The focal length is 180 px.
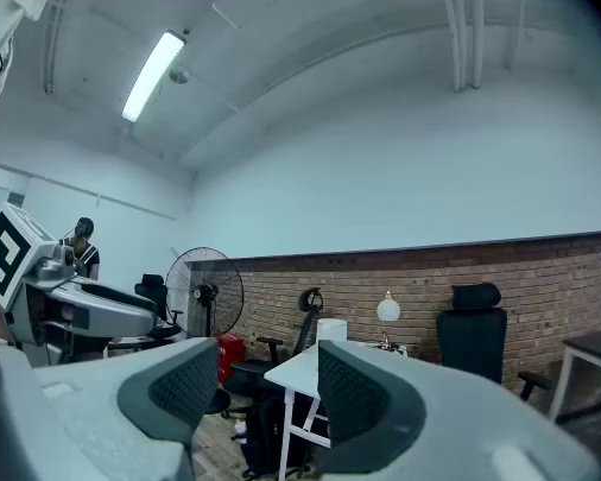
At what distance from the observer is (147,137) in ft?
6.520

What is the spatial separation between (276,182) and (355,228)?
982 mm

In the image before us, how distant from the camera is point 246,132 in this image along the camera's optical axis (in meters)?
2.222

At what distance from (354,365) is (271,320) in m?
1.777

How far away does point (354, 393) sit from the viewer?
62 millimetres

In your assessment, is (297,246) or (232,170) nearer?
(297,246)

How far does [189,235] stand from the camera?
101.00 inches

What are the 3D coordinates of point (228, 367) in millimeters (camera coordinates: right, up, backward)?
(-700, -1307, -1495)

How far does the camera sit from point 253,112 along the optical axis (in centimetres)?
188.8

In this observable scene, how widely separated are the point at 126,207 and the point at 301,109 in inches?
105.50

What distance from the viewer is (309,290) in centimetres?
115.5

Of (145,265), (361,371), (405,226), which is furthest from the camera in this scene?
(145,265)

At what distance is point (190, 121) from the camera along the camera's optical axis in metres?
1.975

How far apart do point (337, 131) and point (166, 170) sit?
2682 millimetres

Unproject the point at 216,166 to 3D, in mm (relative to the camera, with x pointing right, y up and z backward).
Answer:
(-1299, 1206, -2595)

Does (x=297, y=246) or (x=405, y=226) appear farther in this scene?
(x=297, y=246)

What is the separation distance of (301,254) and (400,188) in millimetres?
933

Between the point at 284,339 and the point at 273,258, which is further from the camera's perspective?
the point at 273,258

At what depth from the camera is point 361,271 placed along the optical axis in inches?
54.82

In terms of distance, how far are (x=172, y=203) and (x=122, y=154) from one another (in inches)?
43.85

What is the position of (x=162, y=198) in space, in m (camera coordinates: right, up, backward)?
(-2.168, 0.711, -2.345)

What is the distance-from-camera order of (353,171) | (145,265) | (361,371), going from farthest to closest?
(145,265) > (353,171) > (361,371)

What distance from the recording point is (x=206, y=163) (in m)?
2.740
